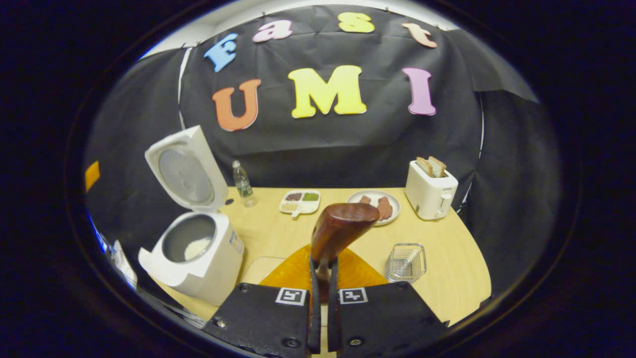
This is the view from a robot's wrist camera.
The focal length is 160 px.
A straight line from the wooden spoon seen at (343, 225) to the chopstick holder seen at (406, 262) would be 38 cm long.
The distance from the spot at (427, 200) to the spot at (188, 169) is 67 cm.
The actual distance between the spot at (268, 170) and the spot at (303, 80) is close to 58 cm.
The spot at (427, 200) lies at roughly 42 cm from the camera.
Between the chopstick holder seen at (406, 262) and the wooden spoon seen at (343, 225), the one that comes first in depth is the wooden spoon.
The depth of the spot at (268, 170) minus the depth of the spot at (427, 175) comes out to 42 cm.
The camera is separated from the spot at (188, 169) by 28 cm.
